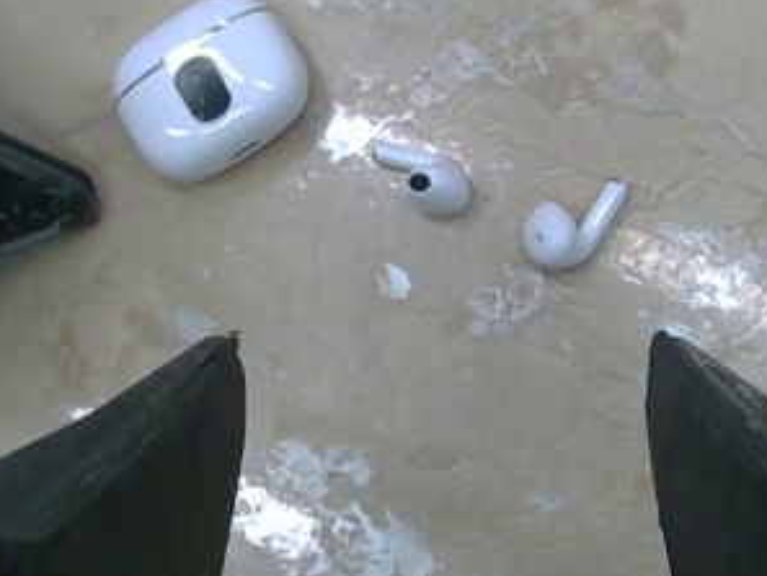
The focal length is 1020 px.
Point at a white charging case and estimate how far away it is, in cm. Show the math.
Pixel: (215, 81)
Endpoints: (132, 139), (288, 34)
Size in the image = sqrt((288 - 132)^2 + (139 - 34)^2) = 188 px
Physical size ≈ 5.2 cm
Depth = focal length * physical size / size in the image = 1020 * 5.2 / 188 = 28.2 cm
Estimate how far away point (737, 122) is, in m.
0.27
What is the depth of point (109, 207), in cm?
30.1
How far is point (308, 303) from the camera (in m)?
0.28
